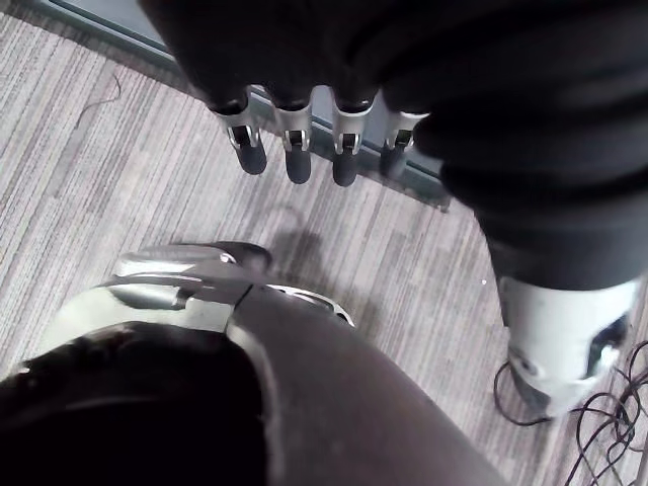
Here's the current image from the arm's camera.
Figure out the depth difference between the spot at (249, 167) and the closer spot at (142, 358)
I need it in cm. 3.1
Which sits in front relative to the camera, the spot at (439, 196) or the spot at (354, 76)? spot at (354, 76)
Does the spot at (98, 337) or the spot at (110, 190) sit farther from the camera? spot at (110, 190)
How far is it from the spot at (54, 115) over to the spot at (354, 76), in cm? 65.1
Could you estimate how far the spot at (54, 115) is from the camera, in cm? 49.8
